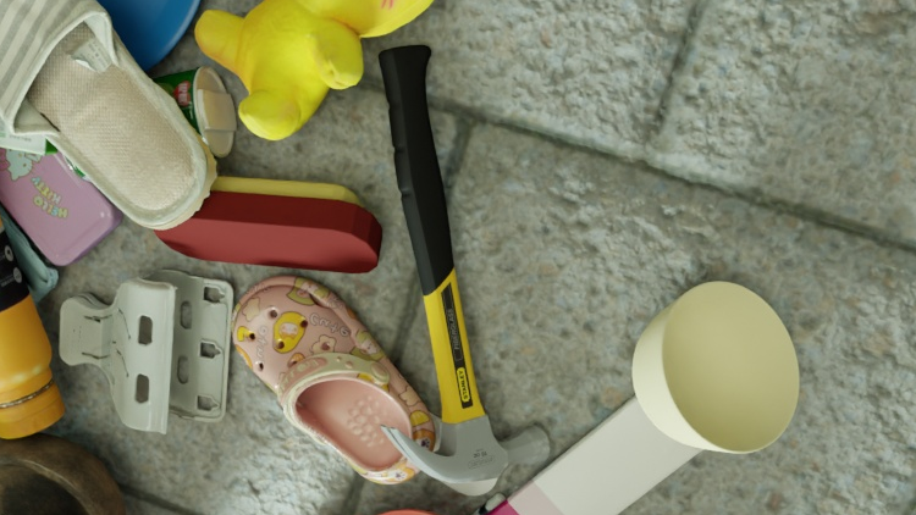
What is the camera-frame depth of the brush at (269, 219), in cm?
84.3
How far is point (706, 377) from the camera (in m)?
0.750
